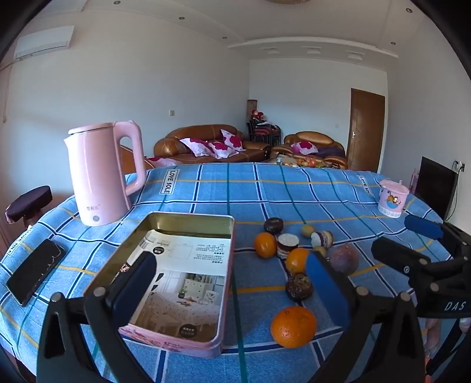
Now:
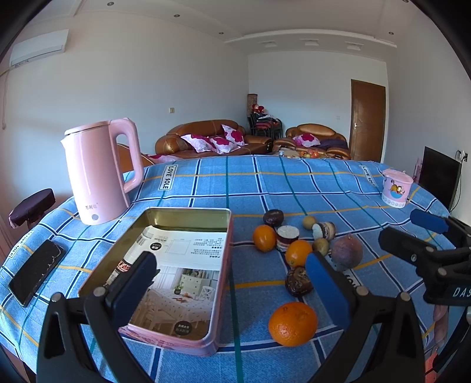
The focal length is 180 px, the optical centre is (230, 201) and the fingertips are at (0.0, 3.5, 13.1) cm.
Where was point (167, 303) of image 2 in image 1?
[171, 306]
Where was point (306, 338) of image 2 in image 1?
[306, 340]
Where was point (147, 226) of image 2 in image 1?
[149, 230]
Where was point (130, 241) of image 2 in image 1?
[133, 244]
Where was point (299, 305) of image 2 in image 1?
[300, 309]
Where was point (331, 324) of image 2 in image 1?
[329, 326]
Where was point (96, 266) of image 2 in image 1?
[100, 269]
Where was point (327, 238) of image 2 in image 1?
[325, 247]
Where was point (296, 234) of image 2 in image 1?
[296, 242]
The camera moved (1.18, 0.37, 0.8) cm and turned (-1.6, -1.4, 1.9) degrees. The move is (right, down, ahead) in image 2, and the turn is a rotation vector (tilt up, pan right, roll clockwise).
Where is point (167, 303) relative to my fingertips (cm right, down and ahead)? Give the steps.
Same point in image 1: (171, 306)
Lens distortion: too large to triangulate
Estimated depth ≈ 17.5 cm
Right of the camera ≈ -7.3 cm
Down from the camera ≈ 11.8 cm
Offset = (right, down, depth) − fingertips = (-7.3, 11.8, 17.5) − (0.0, 3.5, 13.1) = (-7.3, 8.3, 4.4) cm
Is that point where the fingertips would close? no
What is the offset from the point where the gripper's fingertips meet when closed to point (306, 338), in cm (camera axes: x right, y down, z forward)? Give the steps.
Same point in image 1: (306, 340)
Lens distortion: too large to triangulate
Estimated depth ≈ 11.3 cm
Right of the camera ≈ 6.7 cm
Down from the camera ≈ 12.0 cm
Offset = (right, down, depth) − fingertips = (6.7, 12.0, 11.3) − (0.0, 3.5, 13.1) = (6.7, 8.5, -1.8) cm
Is that point where the fingertips would close? no
